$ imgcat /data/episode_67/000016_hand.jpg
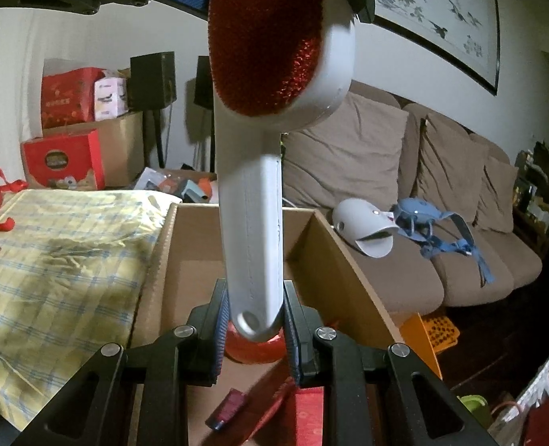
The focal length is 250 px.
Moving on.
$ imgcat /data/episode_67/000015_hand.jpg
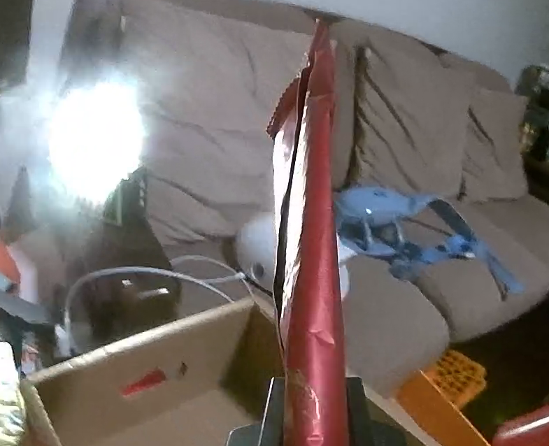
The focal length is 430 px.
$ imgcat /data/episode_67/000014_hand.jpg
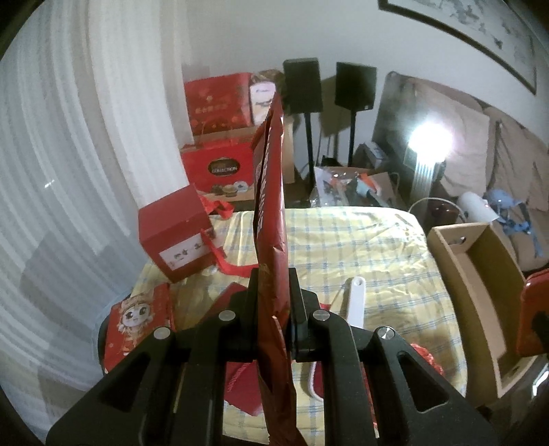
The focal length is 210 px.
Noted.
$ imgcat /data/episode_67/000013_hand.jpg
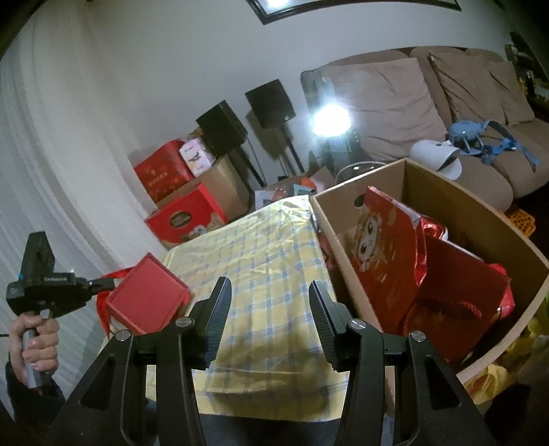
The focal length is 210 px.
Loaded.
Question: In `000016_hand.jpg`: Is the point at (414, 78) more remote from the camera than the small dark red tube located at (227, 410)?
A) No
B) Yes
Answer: B

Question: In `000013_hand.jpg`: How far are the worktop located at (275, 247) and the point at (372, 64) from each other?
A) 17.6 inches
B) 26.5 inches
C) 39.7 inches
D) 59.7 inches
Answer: C

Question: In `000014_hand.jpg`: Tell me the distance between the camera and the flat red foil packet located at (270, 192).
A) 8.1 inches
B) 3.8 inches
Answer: B

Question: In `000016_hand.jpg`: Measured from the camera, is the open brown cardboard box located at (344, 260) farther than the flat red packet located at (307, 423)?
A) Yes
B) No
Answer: A

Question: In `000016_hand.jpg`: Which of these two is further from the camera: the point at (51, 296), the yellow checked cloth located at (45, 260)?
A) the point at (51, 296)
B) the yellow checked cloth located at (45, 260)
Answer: B

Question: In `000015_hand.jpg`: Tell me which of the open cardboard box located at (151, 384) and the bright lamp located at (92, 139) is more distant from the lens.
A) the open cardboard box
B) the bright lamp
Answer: B

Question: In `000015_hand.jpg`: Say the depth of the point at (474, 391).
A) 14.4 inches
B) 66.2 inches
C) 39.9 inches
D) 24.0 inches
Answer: C

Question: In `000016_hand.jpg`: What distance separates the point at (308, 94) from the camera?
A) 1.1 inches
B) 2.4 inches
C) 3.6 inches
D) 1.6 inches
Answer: B

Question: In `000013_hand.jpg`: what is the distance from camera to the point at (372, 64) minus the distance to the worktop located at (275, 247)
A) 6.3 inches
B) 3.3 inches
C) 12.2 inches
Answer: C

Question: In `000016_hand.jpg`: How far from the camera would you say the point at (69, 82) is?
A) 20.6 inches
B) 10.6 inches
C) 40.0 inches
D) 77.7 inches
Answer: A

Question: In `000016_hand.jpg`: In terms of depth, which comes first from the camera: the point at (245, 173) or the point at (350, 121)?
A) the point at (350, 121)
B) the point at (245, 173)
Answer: B

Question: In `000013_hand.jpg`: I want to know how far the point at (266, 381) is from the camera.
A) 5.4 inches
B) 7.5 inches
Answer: B

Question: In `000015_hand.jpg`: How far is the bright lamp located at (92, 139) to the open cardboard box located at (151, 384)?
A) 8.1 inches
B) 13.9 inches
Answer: B

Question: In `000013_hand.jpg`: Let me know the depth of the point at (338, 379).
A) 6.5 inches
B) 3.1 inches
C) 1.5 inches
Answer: A

